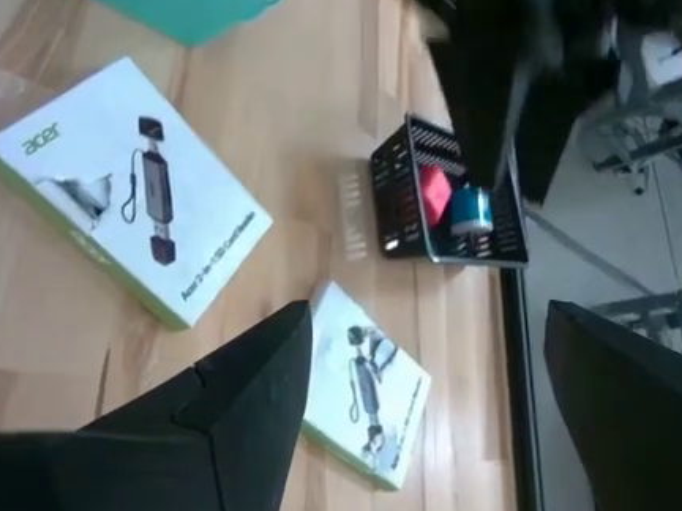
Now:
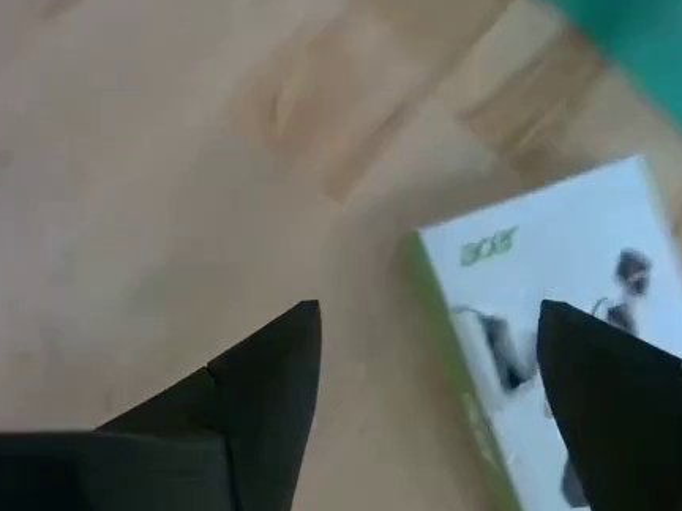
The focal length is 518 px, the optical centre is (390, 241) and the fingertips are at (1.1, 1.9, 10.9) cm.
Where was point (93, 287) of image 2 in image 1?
out of view
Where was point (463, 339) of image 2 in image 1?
[51, 198]
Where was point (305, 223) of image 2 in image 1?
out of view
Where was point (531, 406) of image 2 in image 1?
[115, 221]
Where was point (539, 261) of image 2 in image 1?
[83, 138]
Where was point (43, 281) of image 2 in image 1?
out of view
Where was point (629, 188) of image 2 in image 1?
[128, 77]
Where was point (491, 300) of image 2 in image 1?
[61, 170]
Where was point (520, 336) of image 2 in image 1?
[91, 187]
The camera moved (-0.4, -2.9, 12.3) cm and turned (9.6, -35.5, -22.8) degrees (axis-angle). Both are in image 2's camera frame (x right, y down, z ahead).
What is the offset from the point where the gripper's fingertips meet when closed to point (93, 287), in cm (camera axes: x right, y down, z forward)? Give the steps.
In image 1: out of view, so can't triangulate
Depth by eye: about 12.7 cm
Right of the camera = (x - centre x) * depth / focal length = (93 - 390) * 12.7 / 518 = -7.3 cm
Down from the camera = (y - centre y) * depth / focal length = (287 - 241) * 12.7 / 518 = 1.1 cm
Offset = (right, down, depth) - fingertips = (-7.3, 1.1, 12.7) - (1.1, 1.9, 10.9) = (-8.4, -0.8, 1.8) cm
Would closing now pinch that exact spot? no
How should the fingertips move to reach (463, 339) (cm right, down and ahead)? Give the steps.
In image 1: (51, 198)
Lens distortion: small
Corrected for the turn = (51, 198) rotated by (-9.6, 35.5, 22.8) degrees = (424, 237)
Parallax in y = 237 - 339 = -102 px
Pixels from centre = 237 - 241 = -4 px
Depth = (focal length * move down - pixels from centre * move ahead) / parallax = (518 * (-2.9) - (-4) * 12.3) / (-102) = (-1502.2 - (-49.2)) / (-102) = -1453 / (-102) = 14.2 cm
Right of the camera = (x - centre x) * depth / focal length = (463 - 390) * 14.2 / 518 = 2.0 cm
Down from the camera = (y - centre y) * depth / focal length = (339 - 241) * 14.2 / 518 = 2.7 cm
Offset = (right, down, depth) - fingertips = (2.0, 2.7, 14.2) - (1.1, 1.9, 10.9) = (0.9, 0.8, 3.3) cm
Would closing now pinch that exact spot? no
